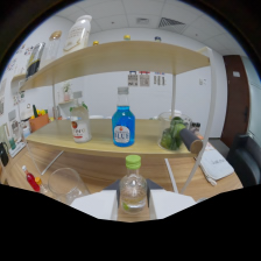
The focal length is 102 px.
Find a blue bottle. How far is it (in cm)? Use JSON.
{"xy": [122, 125], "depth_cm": 15.7}
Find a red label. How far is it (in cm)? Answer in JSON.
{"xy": [79, 122], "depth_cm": 16.5}
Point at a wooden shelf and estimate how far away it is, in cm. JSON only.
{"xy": [99, 145], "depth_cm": 17.9}
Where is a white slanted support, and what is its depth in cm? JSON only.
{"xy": [195, 169], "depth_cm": 16.2}
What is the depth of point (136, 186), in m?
0.098
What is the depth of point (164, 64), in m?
0.179
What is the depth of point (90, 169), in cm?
32.6
